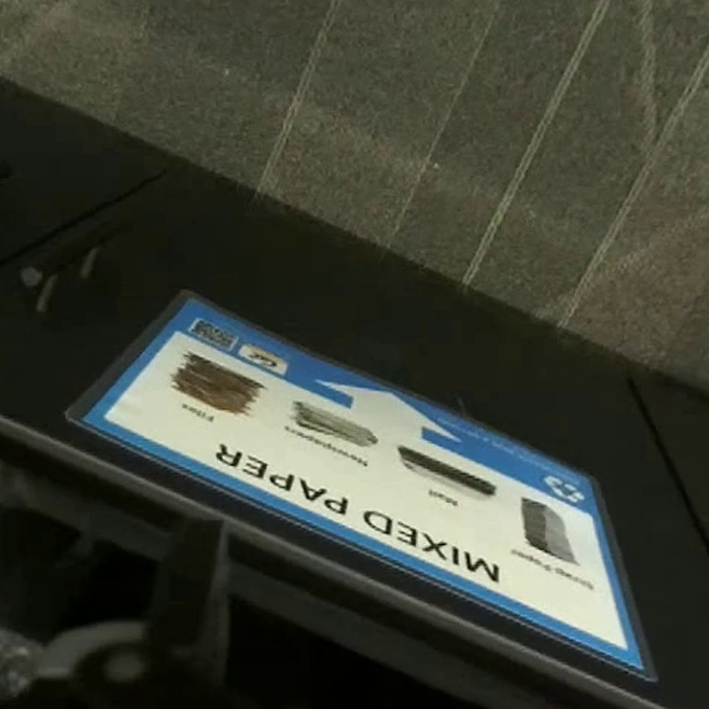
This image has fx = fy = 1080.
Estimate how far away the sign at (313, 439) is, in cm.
56.4
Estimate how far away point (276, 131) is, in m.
1.069
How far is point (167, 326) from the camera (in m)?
0.623
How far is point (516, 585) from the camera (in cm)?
50.7
